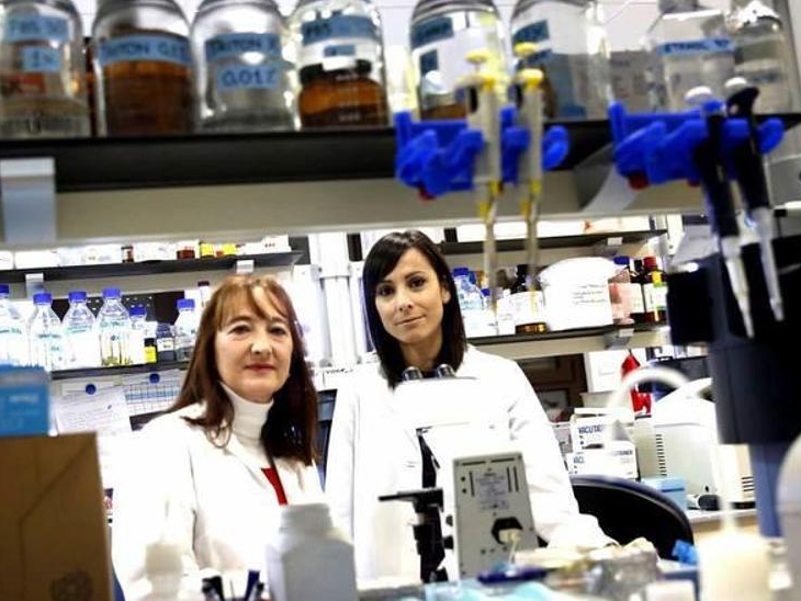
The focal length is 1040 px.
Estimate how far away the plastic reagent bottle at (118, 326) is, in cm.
401.6
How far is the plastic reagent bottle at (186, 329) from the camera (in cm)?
409.0
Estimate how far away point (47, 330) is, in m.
3.961
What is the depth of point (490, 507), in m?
1.466
